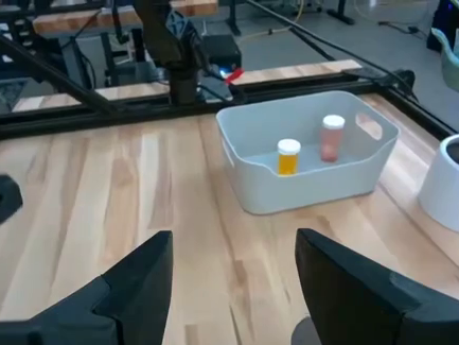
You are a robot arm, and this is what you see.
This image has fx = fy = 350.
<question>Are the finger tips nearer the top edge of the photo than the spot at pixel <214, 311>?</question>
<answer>yes</answer>
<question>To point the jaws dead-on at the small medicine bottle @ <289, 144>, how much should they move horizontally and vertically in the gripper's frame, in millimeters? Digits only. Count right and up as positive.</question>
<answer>87, -40</answer>
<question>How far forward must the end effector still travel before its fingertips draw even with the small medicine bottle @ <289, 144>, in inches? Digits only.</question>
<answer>12.3</answer>
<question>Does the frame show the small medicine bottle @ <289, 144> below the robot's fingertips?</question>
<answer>no</answer>
